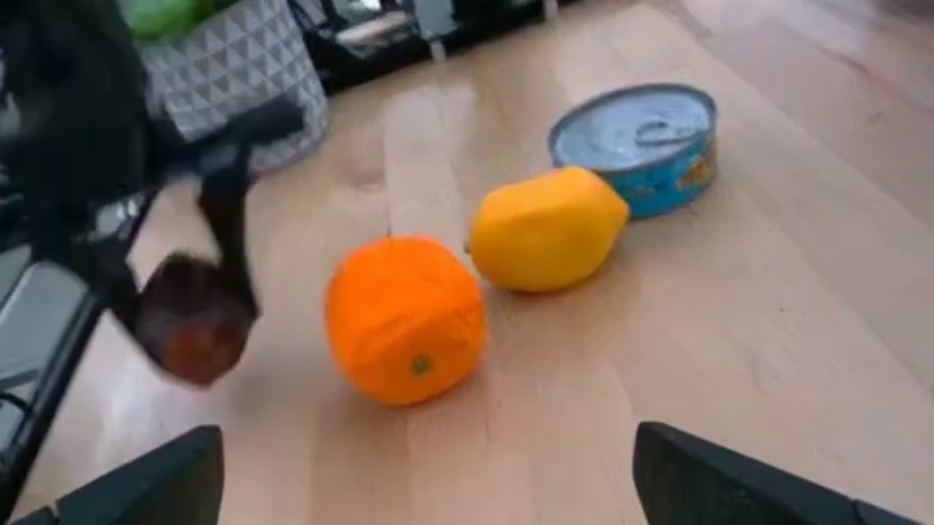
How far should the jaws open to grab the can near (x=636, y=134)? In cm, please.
8.1 cm
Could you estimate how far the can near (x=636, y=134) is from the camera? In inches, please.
13.2 in
